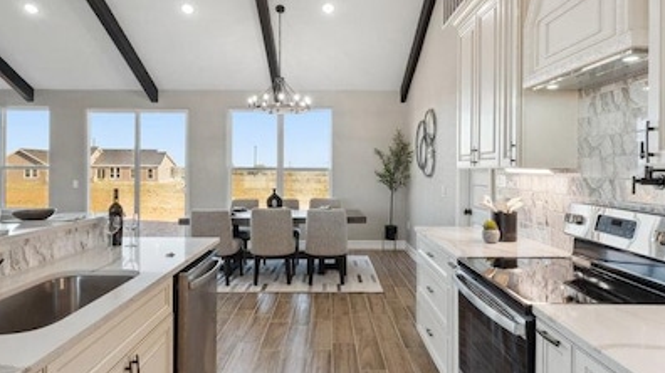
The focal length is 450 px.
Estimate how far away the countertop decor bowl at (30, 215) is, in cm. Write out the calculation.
Opposite edges: (11, 215), (54, 213)
Physical size ≈ 24.4 cm
Apparent size = √((54 - 11)² + (215 - 213)²) = 43 px
Depth = focal length × physical size / apparent size = 450 × 24.4 / 43 = 255.3 cm
